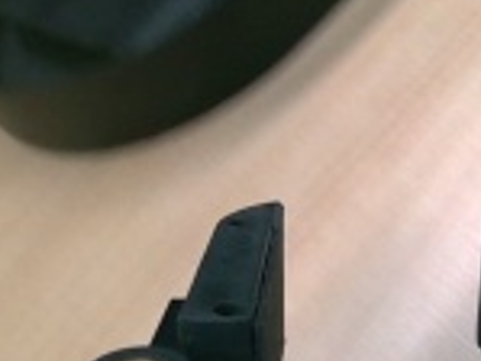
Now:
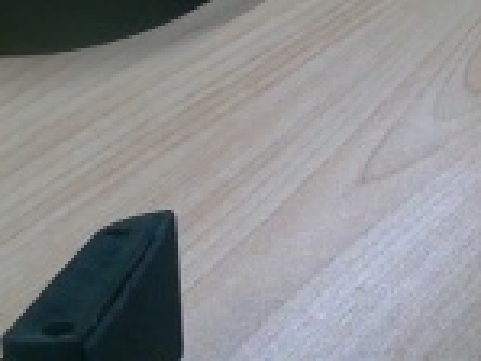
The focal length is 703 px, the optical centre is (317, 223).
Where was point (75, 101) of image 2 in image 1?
[191, 202]
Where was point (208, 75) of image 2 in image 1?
[329, 141]
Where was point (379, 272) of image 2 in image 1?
out of view
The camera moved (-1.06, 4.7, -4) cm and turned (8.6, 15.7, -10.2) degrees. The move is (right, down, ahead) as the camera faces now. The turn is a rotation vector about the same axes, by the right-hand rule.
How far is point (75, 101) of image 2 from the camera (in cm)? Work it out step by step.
In image 1: (191, 202)
Lens distortion: small
Without the rotation = (191, 202) rotated by (-8.6, -15.7, 10.2) degrees = (-28, 268)
Parallax in y = 268 - 101 = 167 px
Pixels from centre = 268 - 223 = 45 px
Depth = (focal length · move down - pixels from centre · move ahead) / parallax = (703 · 4.7 - 45 · (-4)) / 167 = (3304.1 - (-180)) / 167 = 3484.1 / 167 = 20.9 cm
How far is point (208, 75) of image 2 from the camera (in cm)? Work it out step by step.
In image 1: (329, 141)
Lens distortion: small
Without the rotation = (329, 141) rotated by (-8.6, -15.7, 10.2) degrees = (139, 232)
Parallax in y = 232 - 75 = 157 px
Pixels from centre = 232 - 223 = 9 px
Depth = (focal length · move down - pixels from centre · move ahead) / parallax = (703 · 4.7 - 9 · (-4)) / 157 = (3304.1 - (-36)) / 157 = 3340.1 / 157 = 21.3 cm
